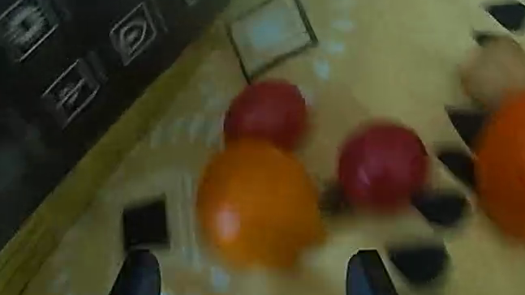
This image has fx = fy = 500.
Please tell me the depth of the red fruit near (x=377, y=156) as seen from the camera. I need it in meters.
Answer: 0.134
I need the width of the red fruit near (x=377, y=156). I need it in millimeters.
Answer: 26
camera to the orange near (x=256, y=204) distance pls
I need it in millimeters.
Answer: 135
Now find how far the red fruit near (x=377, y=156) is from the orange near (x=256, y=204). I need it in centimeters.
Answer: 3.6
